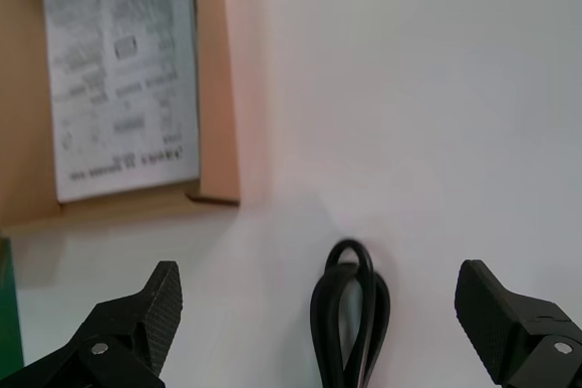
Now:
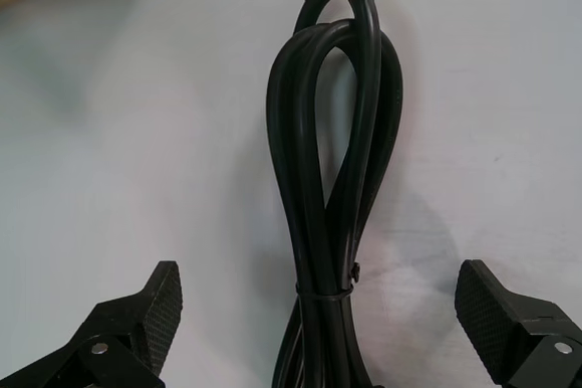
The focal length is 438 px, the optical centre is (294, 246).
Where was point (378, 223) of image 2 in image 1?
[381, 373]
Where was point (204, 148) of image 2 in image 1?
[268, 314]
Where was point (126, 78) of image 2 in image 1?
[221, 267]
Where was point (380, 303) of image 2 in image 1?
out of view
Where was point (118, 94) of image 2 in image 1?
[215, 276]
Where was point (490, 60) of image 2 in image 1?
[445, 281]
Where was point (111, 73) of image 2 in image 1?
[211, 263]
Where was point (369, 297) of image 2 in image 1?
out of view
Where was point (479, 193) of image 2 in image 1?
[443, 359]
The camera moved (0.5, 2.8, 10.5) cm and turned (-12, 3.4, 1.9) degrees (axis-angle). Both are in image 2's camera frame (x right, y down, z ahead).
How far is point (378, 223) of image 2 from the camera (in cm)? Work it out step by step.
Match in image 1: (381, 373)
Lens distortion: small
With the camera's turn undone = (381, 373) rotated by (12, -3.4, -1.9) degrees = (354, 275)
Parallax in y = 275 − 223 = 52 px
Pixels from centre = 275 − 246 = 29 px
Depth = (focal length × move down − pixels from centre × move ahead) / parallax = (438 × 2.8 − 29 × 10.5) / 52 = (1226.4 − 304.5) / 52 = 921.9 / 52 = 17.7 cm
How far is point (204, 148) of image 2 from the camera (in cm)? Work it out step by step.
Match in image 1: (268, 314)
Lens distortion: small
With the camera's turn undone = (268, 314) rotated by (12, -3.4, -1.9) degrees = (243, 223)
Parallax in y = 223 − 148 = 75 px
Pixels from centre = 223 − 246 = -23 px
Depth = (focal length × move down − pixels from centre × move ahead) / parallax = (438 × 2.8 − (-23) × 10.5) / 75 = (1226.4 − (-241.5)) / 75 = 1467.9 / 75 = 19.6 cm
